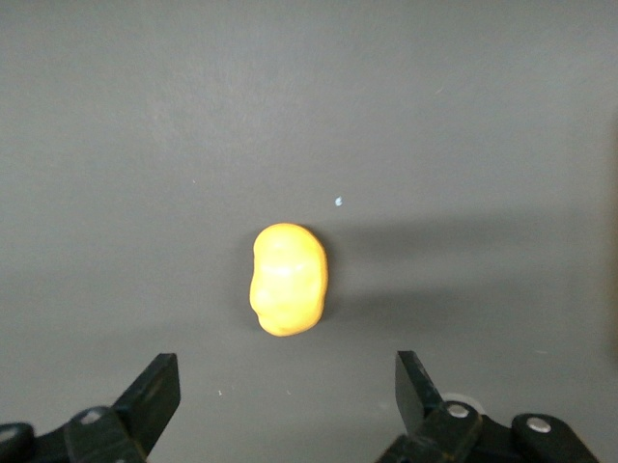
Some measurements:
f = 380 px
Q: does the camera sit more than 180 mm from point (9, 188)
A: Yes
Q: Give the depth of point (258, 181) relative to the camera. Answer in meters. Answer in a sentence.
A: In this image, the depth of point (258, 181) is roughly 0.325 m.
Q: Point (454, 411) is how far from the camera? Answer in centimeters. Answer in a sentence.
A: The estimated depth of point (454, 411) from the camera is 10.6 cm.
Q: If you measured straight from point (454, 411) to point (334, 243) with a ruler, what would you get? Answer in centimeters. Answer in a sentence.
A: Going straight from point (454, 411) to point (334, 243) covers 23.3 cm.
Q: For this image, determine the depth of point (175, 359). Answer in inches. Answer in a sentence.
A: The camera sees point (175, 359) at a depth of 6.0 in.
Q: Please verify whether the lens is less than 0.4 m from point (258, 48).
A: Yes
